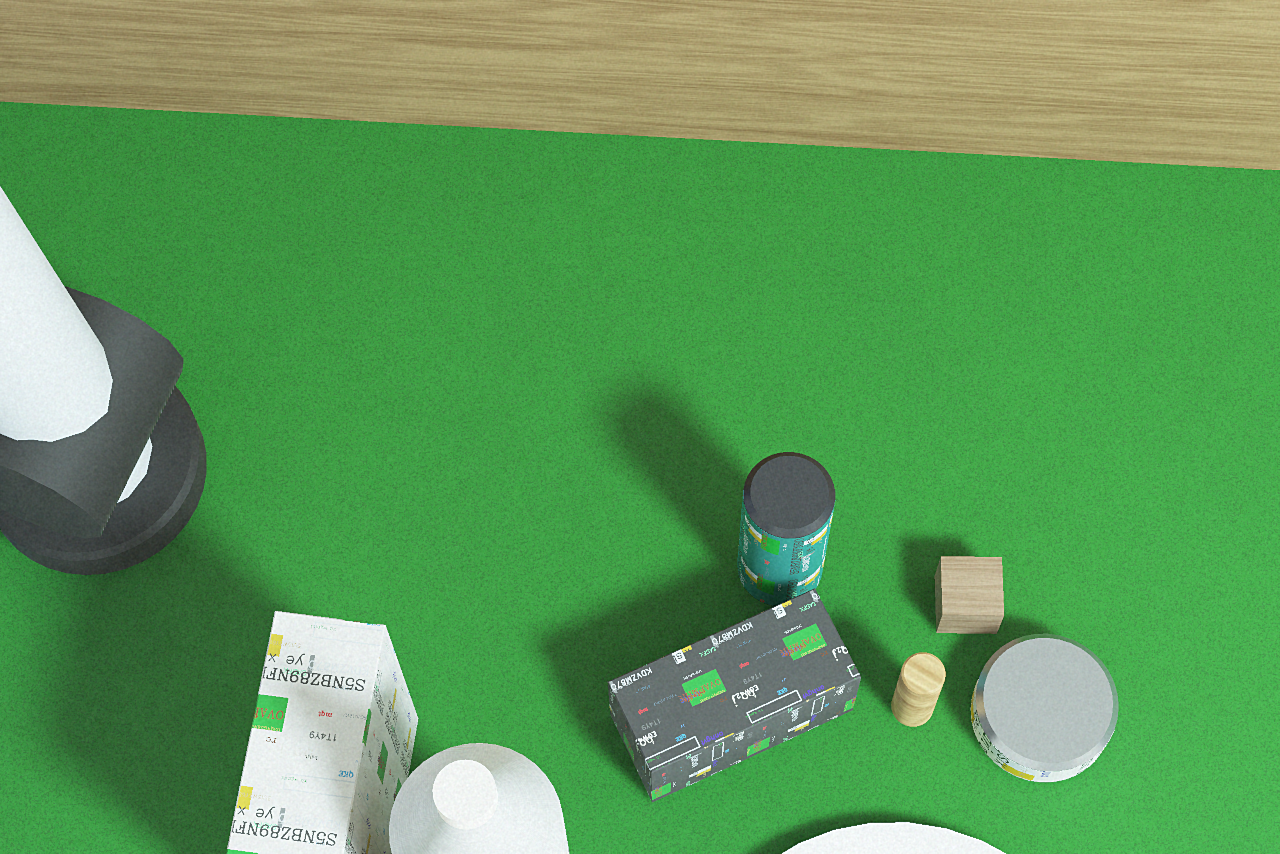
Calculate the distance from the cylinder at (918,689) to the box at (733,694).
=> 0.4 feet
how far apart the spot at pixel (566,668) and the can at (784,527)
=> 0.6 feet
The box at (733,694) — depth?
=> 4.7 feet
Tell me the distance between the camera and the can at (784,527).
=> 4.6 feet
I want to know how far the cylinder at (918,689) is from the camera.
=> 4.7 feet
